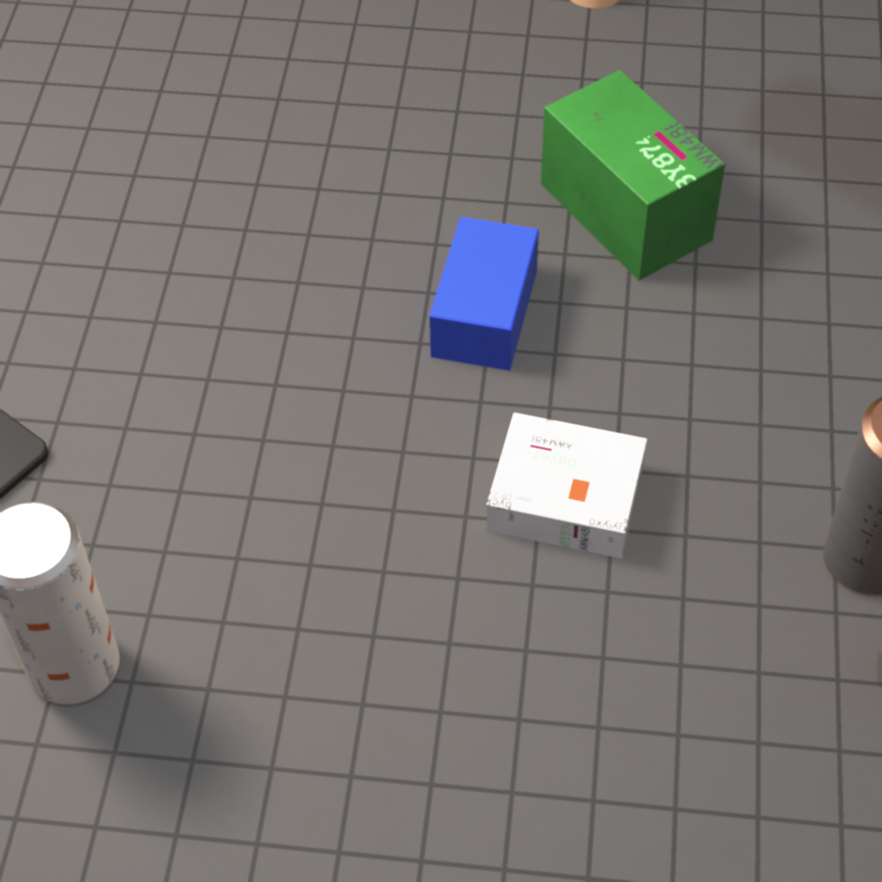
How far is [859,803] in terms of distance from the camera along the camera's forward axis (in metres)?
0.929

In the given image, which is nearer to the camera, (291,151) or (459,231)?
(459,231)

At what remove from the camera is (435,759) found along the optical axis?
948 millimetres

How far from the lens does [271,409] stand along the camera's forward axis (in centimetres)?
109.6

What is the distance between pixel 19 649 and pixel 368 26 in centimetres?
60.7

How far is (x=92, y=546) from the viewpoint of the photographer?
103.6cm

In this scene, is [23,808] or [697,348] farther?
[697,348]

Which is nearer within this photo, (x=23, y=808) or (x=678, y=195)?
(x=23, y=808)

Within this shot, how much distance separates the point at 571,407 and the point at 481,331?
7.6cm

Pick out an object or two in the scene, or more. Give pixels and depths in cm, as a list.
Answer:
- box (631, 174): 111.2 cm
- can (54, 605): 88.6 cm

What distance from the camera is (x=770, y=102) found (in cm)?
125.8

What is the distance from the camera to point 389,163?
1227mm

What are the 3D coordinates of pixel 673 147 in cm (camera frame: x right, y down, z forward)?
(15.3, -19.3, 112.6)

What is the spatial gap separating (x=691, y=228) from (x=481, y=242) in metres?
0.146

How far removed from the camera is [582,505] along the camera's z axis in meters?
1.012

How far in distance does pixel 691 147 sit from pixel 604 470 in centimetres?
24.2

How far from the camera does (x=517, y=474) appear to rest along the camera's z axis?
1027 millimetres

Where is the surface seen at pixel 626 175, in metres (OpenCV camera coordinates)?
(0.121, -0.173, 1.112)
